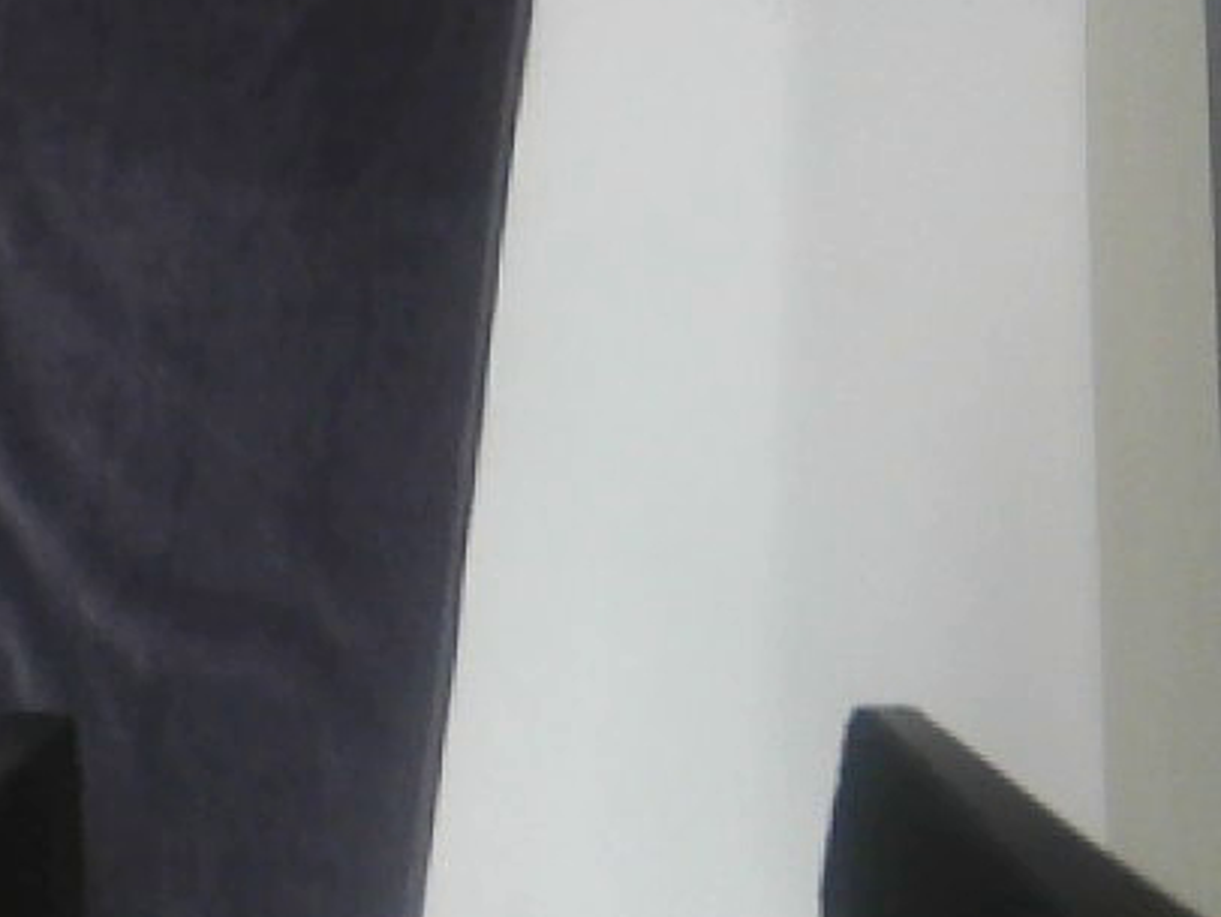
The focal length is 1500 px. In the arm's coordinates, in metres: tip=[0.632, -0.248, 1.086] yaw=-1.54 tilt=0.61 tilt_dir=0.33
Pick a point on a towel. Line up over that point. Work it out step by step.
Towel: at (64, 425)
Where the gripper would land: (647, 779)
Offset right in the picture ≈ -0.189 m
Offset up in the picture ≈ 0.112 m
Picture right, in the arm's axes = (cos(yaw), sin(yaw)) = (cos(-1.54), sin(-1.54)) = (0.031, -1.000)
Picture up, in the arm's axes = (-sin(yaw), cos(yaw)) = (1.000, 0.031)
Move = offset right × picture right + offset up × picture up = -0.189 × (0.031, -1.000) + 0.112 × (1.000, 0.031) = (0.106, 0.192) m
Goal = tip + move = (0.632, -0.248) + (0.106, 0.192) = (0.738, -0.056) m
Distance to move = √(0.106² + 0.192²) = 0.219 m
Already lined up (within 0.02 m)? 0.219 ≥ 0.02, so no
